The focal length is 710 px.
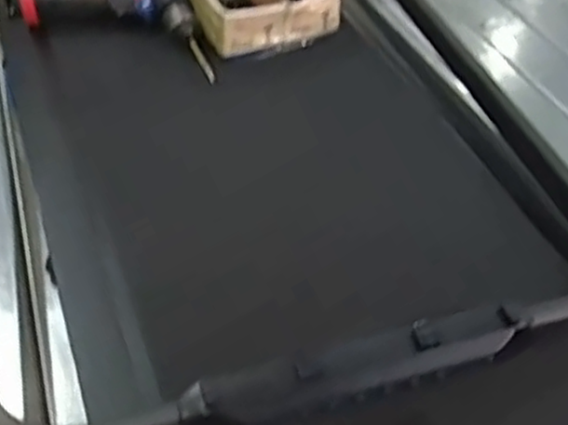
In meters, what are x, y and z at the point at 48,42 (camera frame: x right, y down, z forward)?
(-0.285, -0.207, 0.876)

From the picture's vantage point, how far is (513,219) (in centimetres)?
71.6

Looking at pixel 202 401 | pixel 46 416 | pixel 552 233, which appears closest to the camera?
pixel 202 401

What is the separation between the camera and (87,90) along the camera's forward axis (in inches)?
31.85

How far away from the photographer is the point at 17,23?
93.8cm

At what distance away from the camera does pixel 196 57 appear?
0.88 meters

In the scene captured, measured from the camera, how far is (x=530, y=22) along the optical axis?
1209 mm

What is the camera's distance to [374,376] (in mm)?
535

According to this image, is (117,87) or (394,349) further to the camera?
(117,87)

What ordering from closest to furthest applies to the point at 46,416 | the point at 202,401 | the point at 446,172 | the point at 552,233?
the point at 202,401, the point at 46,416, the point at 552,233, the point at 446,172

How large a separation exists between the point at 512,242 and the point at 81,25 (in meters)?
0.58

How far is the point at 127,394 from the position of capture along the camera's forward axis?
0.56 metres

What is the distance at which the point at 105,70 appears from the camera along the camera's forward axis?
2.742ft

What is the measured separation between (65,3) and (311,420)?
640 millimetres

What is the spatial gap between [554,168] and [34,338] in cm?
52.2

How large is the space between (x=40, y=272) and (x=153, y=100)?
225 mm

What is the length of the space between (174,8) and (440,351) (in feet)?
1.91

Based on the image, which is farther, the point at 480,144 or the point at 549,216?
the point at 480,144

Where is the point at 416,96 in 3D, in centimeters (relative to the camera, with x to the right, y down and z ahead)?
(16.4, -14.4, 86.8)

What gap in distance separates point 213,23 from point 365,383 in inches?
20.45

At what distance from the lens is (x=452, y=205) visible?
0.75 meters

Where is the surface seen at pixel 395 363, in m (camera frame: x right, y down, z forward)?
(0.083, 0.112, 0.535)
